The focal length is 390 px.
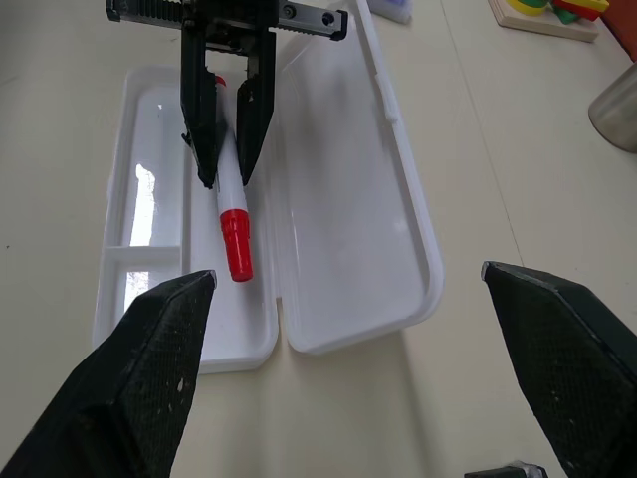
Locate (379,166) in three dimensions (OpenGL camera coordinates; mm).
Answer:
(30, 33, -178)

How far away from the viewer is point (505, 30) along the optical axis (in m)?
0.440

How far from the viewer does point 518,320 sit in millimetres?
85

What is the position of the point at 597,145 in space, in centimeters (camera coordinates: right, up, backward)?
(28.2, 9.3, -38.1)

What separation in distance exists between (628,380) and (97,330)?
210 millimetres

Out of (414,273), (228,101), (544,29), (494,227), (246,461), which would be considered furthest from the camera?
(544,29)

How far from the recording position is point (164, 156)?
252 millimetres

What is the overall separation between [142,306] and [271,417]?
14.8 centimetres

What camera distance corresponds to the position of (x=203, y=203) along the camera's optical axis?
23.9 cm

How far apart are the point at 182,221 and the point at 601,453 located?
0.214 meters

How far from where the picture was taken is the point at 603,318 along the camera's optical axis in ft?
0.218

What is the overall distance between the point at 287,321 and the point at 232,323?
3.0 centimetres

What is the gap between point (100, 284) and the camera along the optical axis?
0.671 ft

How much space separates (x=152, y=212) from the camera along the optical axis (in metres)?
0.230

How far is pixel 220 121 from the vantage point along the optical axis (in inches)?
8.07

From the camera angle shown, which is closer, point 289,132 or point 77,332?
point 77,332

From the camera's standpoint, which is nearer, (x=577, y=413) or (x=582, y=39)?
(x=577, y=413)

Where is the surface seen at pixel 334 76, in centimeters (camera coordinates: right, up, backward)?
(1.2, 9.4, -22.3)

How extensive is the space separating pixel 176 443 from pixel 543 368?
0.236 ft

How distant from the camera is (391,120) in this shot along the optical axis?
17.3cm

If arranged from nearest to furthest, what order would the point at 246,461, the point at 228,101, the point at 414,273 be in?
the point at 414,273, the point at 246,461, the point at 228,101

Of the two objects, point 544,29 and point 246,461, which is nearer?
point 246,461

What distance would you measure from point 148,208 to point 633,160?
45.1cm
